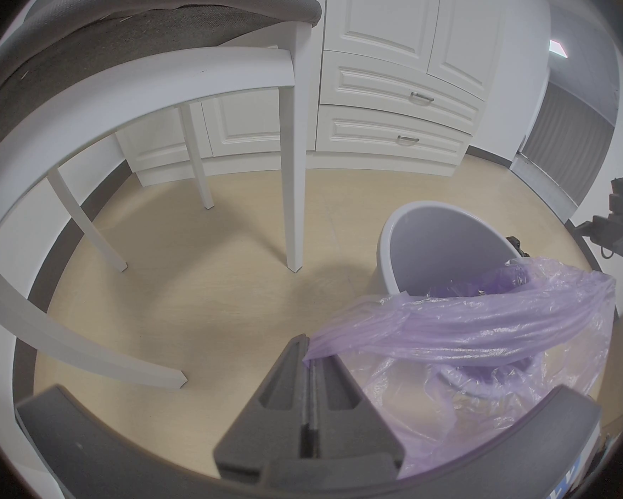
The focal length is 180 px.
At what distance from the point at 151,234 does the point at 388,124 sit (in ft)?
3.056

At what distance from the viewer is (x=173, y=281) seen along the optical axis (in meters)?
0.370

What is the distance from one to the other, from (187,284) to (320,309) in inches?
12.03

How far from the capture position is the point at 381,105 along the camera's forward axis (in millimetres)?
539

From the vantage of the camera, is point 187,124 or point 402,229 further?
point 187,124

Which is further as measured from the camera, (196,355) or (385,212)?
(385,212)

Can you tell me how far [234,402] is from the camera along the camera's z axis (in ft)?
0.786

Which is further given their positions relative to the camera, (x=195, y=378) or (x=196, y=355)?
(x=196, y=355)

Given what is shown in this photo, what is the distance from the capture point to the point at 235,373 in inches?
10.68

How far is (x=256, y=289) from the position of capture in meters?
0.381

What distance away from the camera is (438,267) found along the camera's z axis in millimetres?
274

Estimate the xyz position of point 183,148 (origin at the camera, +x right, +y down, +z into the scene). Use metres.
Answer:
(-0.487, -0.382, 0.550)

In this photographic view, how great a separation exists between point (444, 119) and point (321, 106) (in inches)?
21.41

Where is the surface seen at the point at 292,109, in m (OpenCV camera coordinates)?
(-0.020, -0.152, 0.168)

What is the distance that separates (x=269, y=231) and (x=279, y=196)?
6.54 inches

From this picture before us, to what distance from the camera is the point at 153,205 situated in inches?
21.59

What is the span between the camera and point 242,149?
0.616 meters

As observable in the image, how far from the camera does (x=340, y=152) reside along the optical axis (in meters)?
0.696

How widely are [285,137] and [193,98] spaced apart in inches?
4.95

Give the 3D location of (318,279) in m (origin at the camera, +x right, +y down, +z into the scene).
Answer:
(0.015, 0.067, 0.407)

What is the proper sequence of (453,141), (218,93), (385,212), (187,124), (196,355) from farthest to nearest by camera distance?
(453,141) > (385,212) > (187,124) > (196,355) > (218,93)

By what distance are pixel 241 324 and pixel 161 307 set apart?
197 millimetres

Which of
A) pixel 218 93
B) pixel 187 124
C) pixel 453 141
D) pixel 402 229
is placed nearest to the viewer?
pixel 218 93
